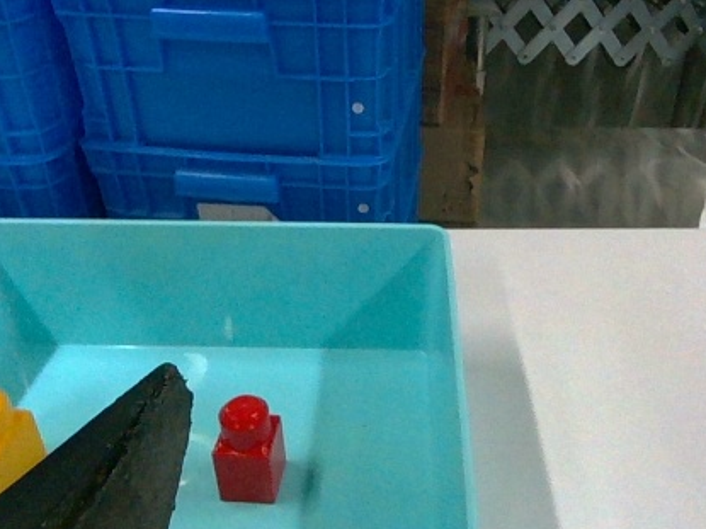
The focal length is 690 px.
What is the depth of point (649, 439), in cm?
42.5
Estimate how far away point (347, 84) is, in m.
0.623
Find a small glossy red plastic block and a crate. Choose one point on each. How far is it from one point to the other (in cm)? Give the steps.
Small glossy red plastic block: at (249, 455), depth ≈ 35.2 cm
Crate: at (233, 70), depth ≈ 62.5 cm
Difference in the image plane ≈ 27.4 cm
Depth difference = 62.5 - 35.2 = 27.3 cm
Distance = √(difference in the image plane² + depth difference²) = √(27.4² + 27.3²) = 38.7 cm
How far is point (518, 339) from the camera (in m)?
0.505
